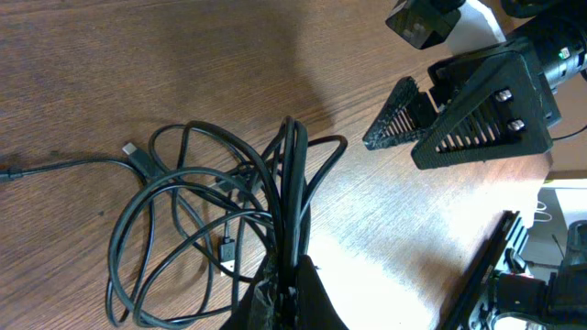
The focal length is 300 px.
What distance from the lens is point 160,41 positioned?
0.791 ft

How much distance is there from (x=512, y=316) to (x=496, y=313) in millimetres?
19

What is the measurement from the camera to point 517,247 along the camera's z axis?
0.553m

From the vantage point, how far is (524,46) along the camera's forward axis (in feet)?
0.579

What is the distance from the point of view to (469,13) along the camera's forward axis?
0.209m

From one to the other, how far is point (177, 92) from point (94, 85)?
58 millimetres

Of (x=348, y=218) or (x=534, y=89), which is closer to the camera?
(x=534, y=89)

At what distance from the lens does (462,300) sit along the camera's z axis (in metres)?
0.444

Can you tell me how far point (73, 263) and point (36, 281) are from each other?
0.020 metres

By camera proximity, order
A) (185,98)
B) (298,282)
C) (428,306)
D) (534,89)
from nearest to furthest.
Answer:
(298,282) < (534,89) < (185,98) < (428,306)

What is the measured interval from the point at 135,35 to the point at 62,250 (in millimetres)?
164

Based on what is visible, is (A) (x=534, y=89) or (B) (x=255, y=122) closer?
(A) (x=534, y=89)

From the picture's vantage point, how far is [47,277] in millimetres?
184

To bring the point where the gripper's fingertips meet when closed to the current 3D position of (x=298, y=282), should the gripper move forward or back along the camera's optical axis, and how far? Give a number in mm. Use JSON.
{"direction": "back", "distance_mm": 22}

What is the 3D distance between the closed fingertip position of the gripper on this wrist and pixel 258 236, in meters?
0.177

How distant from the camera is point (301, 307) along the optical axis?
63mm

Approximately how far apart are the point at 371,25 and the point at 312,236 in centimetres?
29.4

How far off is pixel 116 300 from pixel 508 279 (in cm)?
51.3

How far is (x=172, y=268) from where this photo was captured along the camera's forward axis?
226mm

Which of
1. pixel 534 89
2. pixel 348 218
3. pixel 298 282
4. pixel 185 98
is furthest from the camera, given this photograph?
pixel 348 218

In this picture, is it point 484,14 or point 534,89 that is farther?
point 484,14

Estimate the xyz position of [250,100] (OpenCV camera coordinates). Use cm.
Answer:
(-4.1, -6.2, 28.3)

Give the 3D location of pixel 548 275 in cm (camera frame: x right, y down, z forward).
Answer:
(36.4, 15.7, 42.1)

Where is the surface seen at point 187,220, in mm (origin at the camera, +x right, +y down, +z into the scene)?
(-85, 44, 237)

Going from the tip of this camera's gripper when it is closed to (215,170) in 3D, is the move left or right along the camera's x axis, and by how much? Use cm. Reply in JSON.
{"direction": "left", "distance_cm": 6.0}

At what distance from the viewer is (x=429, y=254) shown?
0.421 metres

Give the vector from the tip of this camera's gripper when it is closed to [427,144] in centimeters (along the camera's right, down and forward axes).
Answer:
(8.7, -4.7, 9.7)
